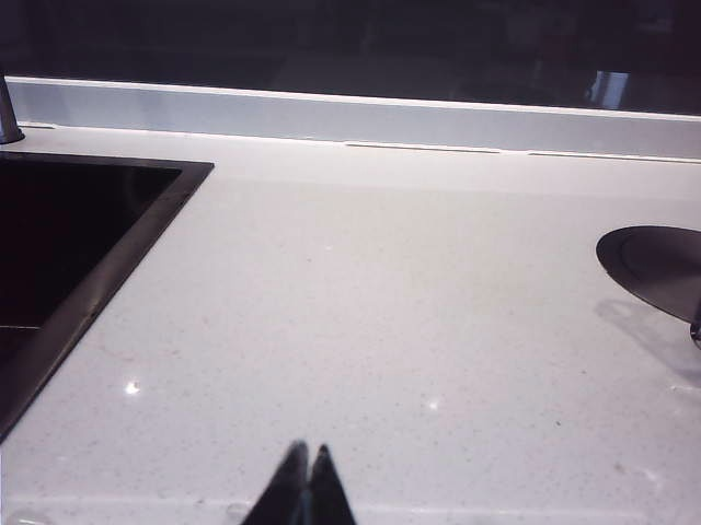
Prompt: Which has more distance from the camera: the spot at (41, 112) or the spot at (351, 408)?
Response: I think the spot at (41, 112).

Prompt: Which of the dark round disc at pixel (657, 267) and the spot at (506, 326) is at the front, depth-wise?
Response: Going with the spot at (506, 326).

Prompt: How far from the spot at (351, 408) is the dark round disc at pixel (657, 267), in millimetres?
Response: approx 278 millimeters

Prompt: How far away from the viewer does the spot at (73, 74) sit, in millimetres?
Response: I'd estimate 637 millimeters.

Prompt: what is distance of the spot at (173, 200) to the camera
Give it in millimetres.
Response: Approximately 438 millimeters.

